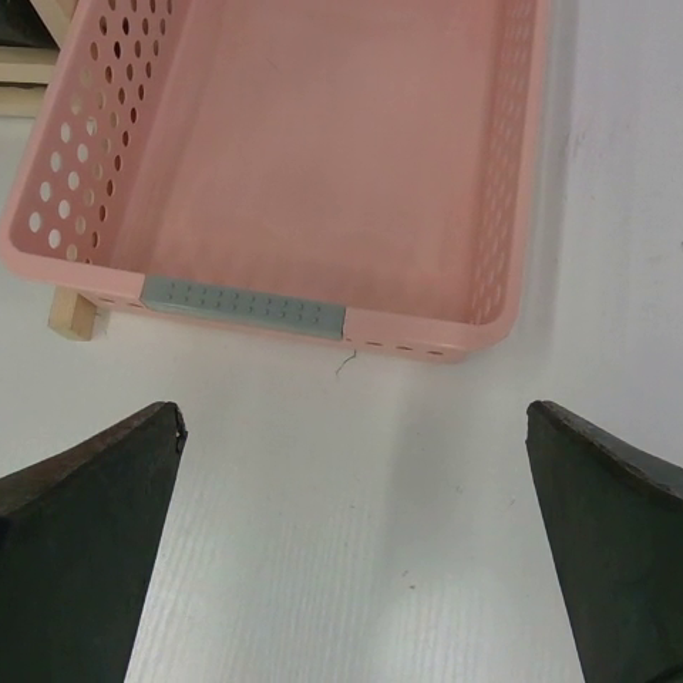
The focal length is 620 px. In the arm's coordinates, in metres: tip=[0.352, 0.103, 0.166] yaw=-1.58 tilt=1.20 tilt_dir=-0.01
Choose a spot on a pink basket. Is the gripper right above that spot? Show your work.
Pink basket: at (273, 184)
Going straight down, the gripper lands at: (351, 477)
Gap right in the picture ≈ -0.043 m
Gap up in the picture ≈ 0.159 m
Picture right, in the arm's axes = (cos(yaw), sin(yaw)) = (cos(-1.58), sin(-1.58)) = (-0.009, -1.000)
Picture up, in the arm's axes = (-sin(yaw), cos(yaw)) = (1.000, -0.009)
Move = gap right * picture right + gap up * picture up = -0.043 * (-0.009, -1.000) + 0.159 * (1.000, -0.009) = (0.159, 0.042) m
Target = tip + move = (0.352, 0.103) + (0.159, 0.042) = (0.511, 0.145) m
Length of the move = sqrt(0.159^2 + 0.042^2) = 0.164 m
Lined up (within 0.02 m)? 0.164 >= 0.02, so no
